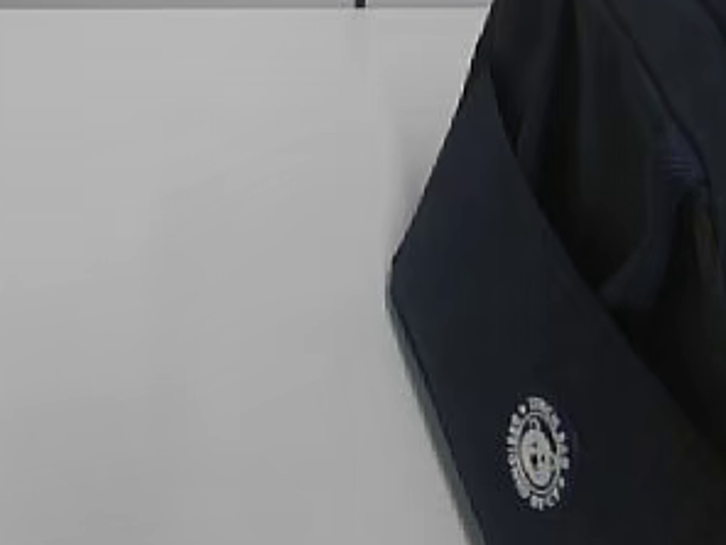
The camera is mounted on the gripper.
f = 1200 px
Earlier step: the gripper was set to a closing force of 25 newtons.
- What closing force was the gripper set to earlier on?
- 25 newtons
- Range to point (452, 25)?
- 63.0 cm
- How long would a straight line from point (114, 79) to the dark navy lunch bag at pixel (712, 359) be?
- 36.3 cm
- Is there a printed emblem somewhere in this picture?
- Yes, there is.
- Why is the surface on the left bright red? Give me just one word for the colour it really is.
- Grey
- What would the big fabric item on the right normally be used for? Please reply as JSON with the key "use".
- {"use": "carrying things"}
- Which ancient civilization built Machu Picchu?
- Machu Picchu was built by the Inca civilization.
